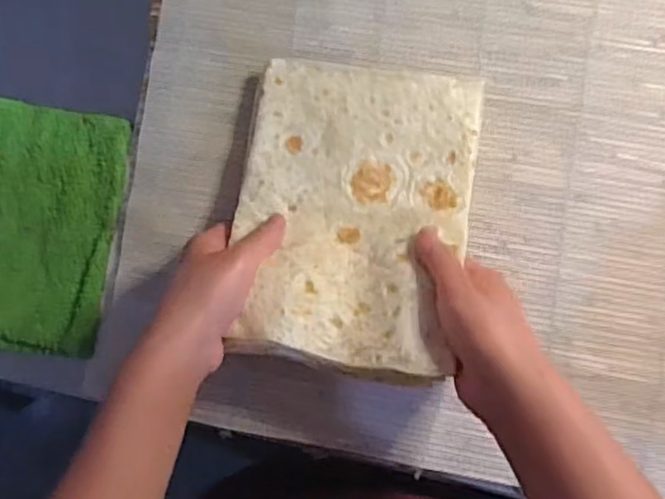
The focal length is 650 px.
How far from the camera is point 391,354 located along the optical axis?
42.8 cm

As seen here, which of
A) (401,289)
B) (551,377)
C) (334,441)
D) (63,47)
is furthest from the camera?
(63,47)

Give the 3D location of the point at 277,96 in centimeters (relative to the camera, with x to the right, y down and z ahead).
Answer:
(-4.3, -11.8, 50.0)

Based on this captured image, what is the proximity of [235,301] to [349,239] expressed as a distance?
10.5 cm

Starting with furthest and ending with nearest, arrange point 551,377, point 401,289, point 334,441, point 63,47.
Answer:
point 63,47 → point 334,441 → point 401,289 → point 551,377

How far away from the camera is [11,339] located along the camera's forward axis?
20.50 inches

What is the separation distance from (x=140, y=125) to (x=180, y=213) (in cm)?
8.1

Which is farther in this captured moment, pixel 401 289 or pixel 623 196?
pixel 623 196

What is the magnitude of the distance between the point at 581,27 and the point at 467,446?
0.33 meters

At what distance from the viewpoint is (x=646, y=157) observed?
20.80 inches

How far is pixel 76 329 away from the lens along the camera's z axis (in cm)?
51.6

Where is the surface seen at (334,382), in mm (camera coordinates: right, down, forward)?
(1, 105, 519)

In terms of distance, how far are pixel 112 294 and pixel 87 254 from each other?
40 mm

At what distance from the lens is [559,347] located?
1.704ft

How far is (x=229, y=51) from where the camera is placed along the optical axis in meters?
0.53

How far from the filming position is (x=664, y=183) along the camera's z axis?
1.734 ft

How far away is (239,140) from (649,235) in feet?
1.07

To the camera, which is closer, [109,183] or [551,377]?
[551,377]

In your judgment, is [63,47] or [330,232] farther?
[63,47]

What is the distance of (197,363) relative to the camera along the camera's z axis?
1.299ft

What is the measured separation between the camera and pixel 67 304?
519mm

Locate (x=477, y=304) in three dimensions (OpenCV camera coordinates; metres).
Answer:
(0.089, 0.034, 0.414)

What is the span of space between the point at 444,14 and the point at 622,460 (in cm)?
34.4
